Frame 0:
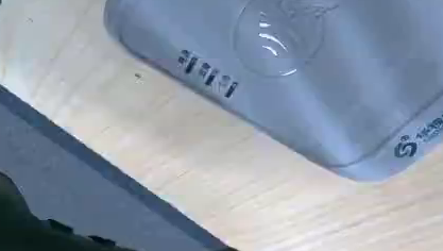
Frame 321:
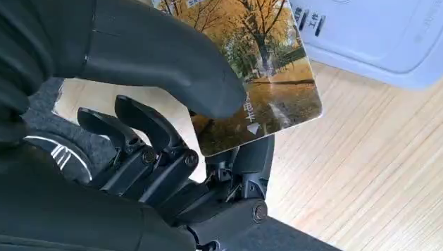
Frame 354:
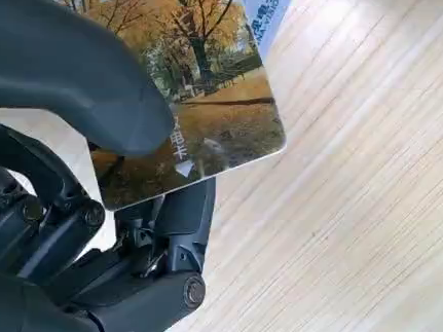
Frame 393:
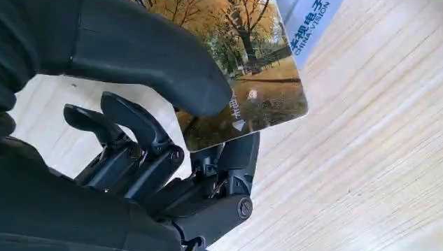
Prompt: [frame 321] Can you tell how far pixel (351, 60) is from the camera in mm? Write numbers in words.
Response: one hundred fifty-five millimetres

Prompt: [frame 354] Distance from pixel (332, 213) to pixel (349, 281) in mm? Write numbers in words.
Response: fifty-four millimetres

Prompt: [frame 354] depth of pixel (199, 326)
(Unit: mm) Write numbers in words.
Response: two hundred sixty-three millimetres

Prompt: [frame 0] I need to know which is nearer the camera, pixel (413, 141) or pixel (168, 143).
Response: pixel (413, 141)

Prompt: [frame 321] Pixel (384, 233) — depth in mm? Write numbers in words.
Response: two hundred thirty-one millimetres

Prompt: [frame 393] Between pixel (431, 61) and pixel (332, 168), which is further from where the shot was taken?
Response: pixel (332, 168)

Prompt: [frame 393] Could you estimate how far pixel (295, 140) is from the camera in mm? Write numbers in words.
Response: one hundred seventy-four millimetres

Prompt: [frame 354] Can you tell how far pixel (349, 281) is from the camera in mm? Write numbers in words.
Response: two hundred eighty millimetres

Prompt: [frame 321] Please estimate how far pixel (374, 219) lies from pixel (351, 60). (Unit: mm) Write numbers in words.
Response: one hundred thirty-five millimetres

